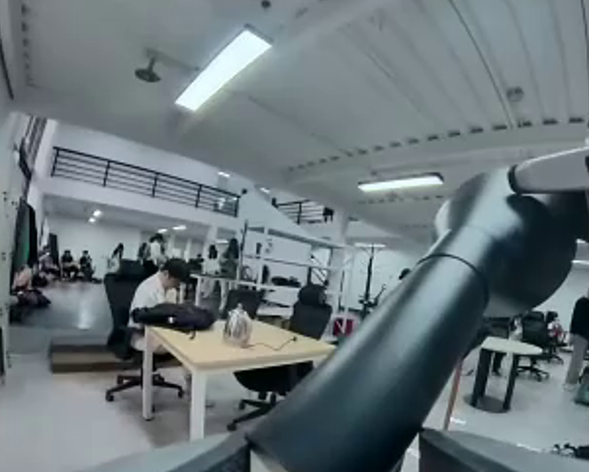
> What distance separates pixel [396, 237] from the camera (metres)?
Roughly 5.06 m
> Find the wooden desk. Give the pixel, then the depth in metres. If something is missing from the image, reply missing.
[227, 353], 1.44 m
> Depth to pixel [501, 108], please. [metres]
Roughly 2.19 m
